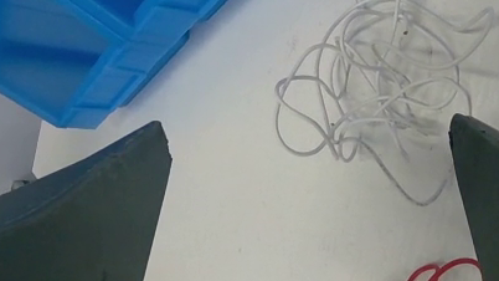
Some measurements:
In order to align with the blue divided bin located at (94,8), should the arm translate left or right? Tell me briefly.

Should be left.

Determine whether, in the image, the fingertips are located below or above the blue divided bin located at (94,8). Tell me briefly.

In the image, the fingertips are below the blue divided bin located at (94,8).

